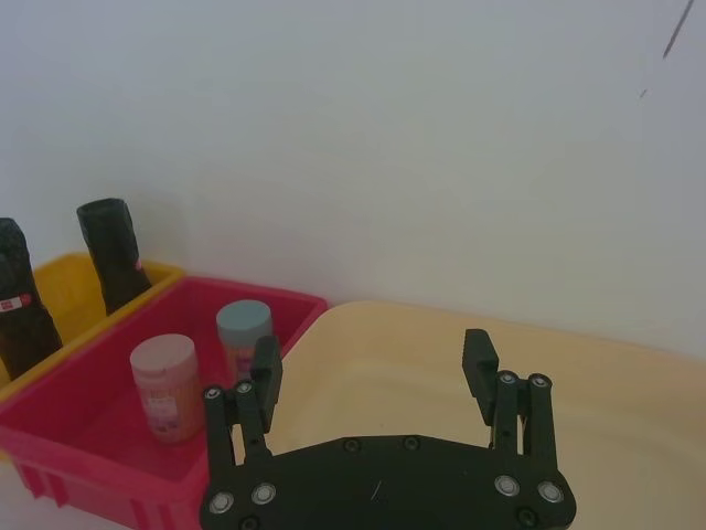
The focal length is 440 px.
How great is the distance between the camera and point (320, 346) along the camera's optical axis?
0.406m

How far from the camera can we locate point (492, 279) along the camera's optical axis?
1.268 feet

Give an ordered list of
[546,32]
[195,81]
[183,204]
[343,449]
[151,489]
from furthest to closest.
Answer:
[183,204]
[195,81]
[546,32]
[151,489]
[343,449]

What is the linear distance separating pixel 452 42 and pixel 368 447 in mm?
302

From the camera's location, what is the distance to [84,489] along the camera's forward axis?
290mm

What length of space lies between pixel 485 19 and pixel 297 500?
12.69 inches

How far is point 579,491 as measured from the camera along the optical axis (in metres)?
0.311

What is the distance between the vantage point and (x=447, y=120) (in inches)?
13.52

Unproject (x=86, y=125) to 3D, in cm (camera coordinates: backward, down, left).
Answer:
(-48.4, -15.7, 30.3)

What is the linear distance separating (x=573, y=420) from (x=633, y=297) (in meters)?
0.114

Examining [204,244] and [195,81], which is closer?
[195,81]

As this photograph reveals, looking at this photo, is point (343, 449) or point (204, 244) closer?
point (343, 449)

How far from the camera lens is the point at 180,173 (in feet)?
1.538

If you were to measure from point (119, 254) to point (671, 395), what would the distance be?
521mm

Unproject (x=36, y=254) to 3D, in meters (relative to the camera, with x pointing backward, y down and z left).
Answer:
(-0.602, -0.014, 0.446)

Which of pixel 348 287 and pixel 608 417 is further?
pixel 348 287

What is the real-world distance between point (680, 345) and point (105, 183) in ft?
1.978

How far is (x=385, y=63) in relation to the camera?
343mm

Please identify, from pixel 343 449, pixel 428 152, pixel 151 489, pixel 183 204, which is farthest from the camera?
pixel 183 204

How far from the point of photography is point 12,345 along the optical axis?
0.374m

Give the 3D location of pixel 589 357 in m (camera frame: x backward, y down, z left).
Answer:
(-0.368, 0.079, -0.200)

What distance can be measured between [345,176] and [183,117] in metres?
0.185

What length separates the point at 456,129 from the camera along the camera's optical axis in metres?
0.344
